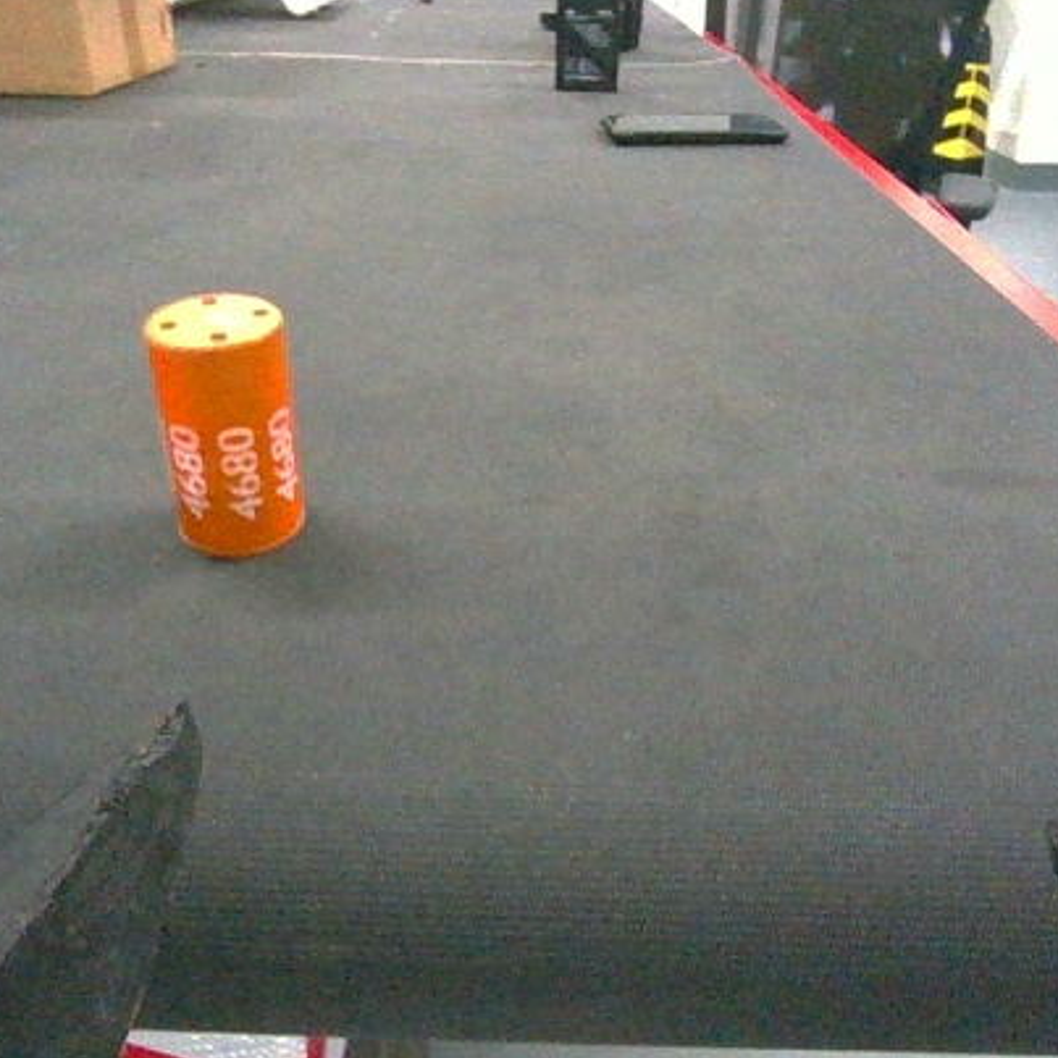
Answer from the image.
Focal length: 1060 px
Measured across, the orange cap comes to 4.3cm.
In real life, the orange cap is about 9.0cm long.
